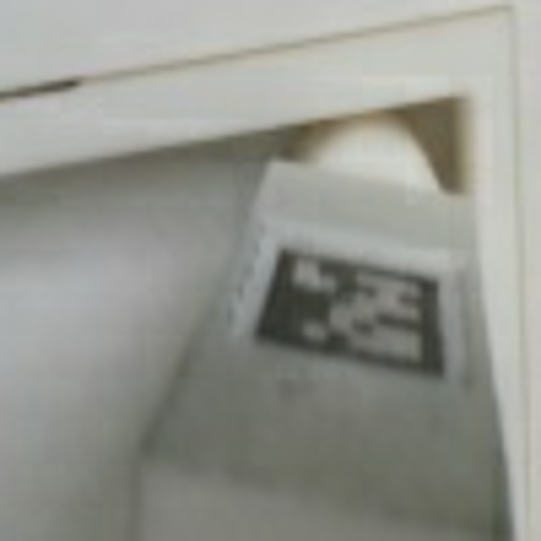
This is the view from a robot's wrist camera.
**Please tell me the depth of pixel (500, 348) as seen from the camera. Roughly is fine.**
It's roughly 14 centimetres from the lens.

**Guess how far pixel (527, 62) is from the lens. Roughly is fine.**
It's 13 centimetres away.

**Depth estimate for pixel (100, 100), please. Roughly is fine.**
The depth is 14 centimetres.

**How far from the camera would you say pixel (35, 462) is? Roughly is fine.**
The camera is 17 centimetres from pixel (35, 462).

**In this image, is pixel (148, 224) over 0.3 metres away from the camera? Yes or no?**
no

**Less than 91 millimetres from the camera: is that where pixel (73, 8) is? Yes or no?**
no

